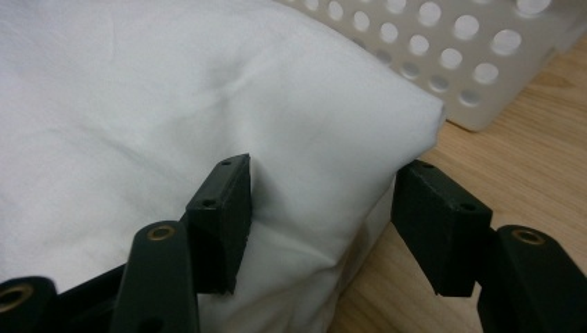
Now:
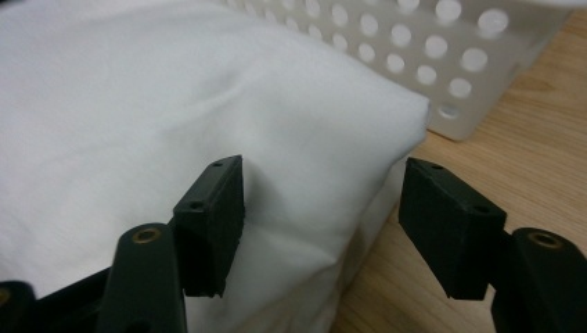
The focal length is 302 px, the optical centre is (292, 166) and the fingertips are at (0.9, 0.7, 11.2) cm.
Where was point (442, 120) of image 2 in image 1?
[461, 108]
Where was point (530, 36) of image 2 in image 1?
[573, 18]
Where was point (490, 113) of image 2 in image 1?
[508, 106]
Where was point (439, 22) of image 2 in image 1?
[474, 0]
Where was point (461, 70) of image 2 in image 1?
[490, 54]
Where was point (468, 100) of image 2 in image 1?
[492, 87]
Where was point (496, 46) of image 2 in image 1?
[533, 28]
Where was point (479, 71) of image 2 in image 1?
[510, 55]
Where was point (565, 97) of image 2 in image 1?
[583, 95]
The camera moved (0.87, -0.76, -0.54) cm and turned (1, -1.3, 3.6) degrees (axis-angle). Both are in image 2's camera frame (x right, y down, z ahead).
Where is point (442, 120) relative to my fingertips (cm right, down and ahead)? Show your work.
In image 1: (461, 108)
Lens distortion: small
Without the rotation = (461, 108) rotated by (-1, 1.3, -3.6) degrees = (466, 102)
Shift in x = 466 - 442 = 24 px
Pixels from centre = 466 - 292 = 174 px
Depth = (focal length × move right - pixels from centre × move ahead) / shift = (302 × 0.87 - 174 × (-0.54)) / 24 = (262.74 - (-93.96)) / 24 = 356.7 / 24 = 14.9 cm
Right of the camera = (x - centre x) × depth / focal length = (442 - 292) × 14.9 / 302 = 7.4 cm
Down from the camera = (y - centre y) × depth / focal length = (120 - 166) × 14.9 / 302 = -2.3 cm
From the fingertips = (right, down, depth) - fingertips = (7.4, -2.3, 14.9) - (0.9, 0.7, 11.2) = (6.5, -3.0, 3.7) cm
Between the fingers? no
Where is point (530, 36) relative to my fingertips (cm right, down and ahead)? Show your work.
In image 1: (573, 18)
Lens distortion: small
Without the rotation = (573, 18) rotated by (-1, 1.3, -3.6) degrees = (574, 4)
Shift in x = 574 - 530 = 44 px
Pixels from centre = 574 - 292 = 282 px
Depth = (focal length × move right - pixels from centre × move ahead) / shift = (302 × 0.87 - 282 × (-0.54)) / 44 = (262.74 - (-152.28)) / 44 = 415.02 / 44 = 9.4 cm
Right of the camera = (x - centre x) × depth / focal length = (530 - 292) × 9.4 / 302 = 7.4 cm
Down from the camera = (y - centre y) × depth / focal length = (36 - 166) × 9.4 / 302 = -4.0 cm
From the fingertips = (right, down, depth) - fingertips = (7.4, -4.0, 9.4) - (0.9, 0.7, 11.2) = (6.5, -4.7, -1.8) cm
Between the fingers? no
